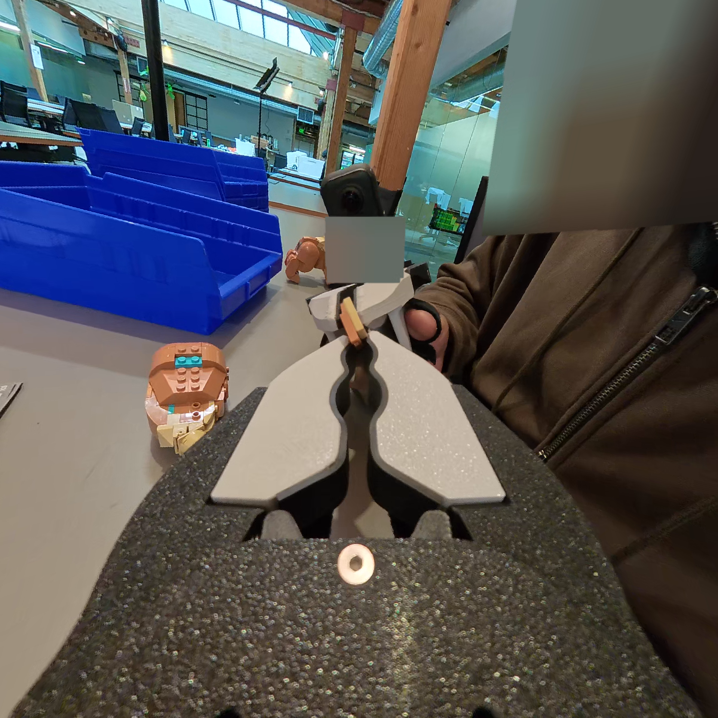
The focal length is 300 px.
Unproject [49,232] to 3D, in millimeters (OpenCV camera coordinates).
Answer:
(-273, -111, 266)

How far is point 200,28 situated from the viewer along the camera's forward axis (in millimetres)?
4970

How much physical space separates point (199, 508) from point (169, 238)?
270 millimetres

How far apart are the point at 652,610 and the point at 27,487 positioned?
1.104 feet

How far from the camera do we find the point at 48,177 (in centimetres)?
38.2

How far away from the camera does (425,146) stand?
4218 millimetres

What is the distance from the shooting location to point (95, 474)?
175 mm

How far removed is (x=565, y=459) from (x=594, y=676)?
22.3 cm

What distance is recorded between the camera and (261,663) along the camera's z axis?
0.131 ft

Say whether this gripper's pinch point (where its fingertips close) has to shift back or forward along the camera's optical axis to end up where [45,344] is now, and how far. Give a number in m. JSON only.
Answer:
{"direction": "forward", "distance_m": 0.112}

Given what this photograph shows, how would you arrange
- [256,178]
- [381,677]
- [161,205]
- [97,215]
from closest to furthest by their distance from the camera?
[381,677]
[97,215]
[161,205]
[256,178]

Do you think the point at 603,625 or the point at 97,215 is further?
the point at 97,215

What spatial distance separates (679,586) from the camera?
0.498ft

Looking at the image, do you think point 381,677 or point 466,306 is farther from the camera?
point 466,306

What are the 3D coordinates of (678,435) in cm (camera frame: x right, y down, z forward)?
(17.8, 4.2, 16.7)

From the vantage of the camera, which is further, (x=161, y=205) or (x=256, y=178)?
(x=256, y=178)

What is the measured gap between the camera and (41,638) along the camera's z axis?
0.385 ft

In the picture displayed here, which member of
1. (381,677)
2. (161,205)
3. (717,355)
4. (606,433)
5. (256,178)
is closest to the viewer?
(381,677)

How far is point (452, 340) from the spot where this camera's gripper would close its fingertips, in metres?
0.213

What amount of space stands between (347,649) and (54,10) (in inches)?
337.45

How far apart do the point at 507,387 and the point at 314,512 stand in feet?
0.844

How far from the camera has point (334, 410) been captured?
0.283 ft

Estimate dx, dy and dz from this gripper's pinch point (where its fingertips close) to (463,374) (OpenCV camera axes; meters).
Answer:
(0.135, 0.029, 0.241)

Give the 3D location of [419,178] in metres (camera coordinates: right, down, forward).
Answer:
(0.869, -2.596, 4.333)

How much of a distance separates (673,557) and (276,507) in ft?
0.710

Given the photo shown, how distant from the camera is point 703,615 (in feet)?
0.468

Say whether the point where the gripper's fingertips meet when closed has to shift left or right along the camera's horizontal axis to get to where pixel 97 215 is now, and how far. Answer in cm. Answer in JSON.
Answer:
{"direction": "left", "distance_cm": 21.8}
